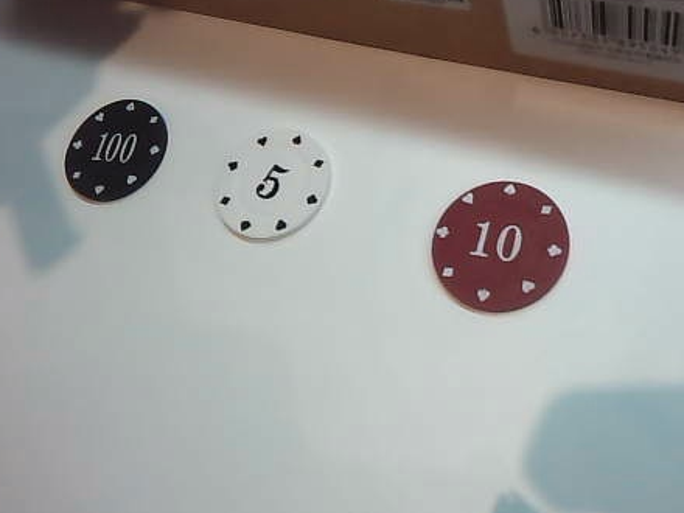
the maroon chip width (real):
3.8 centimeters
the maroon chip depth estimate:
19.7 centimeters
